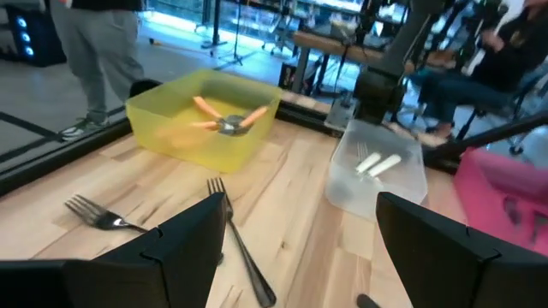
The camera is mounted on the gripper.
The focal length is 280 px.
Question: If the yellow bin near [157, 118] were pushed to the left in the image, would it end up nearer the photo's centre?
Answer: no

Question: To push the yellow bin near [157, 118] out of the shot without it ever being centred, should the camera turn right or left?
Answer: right

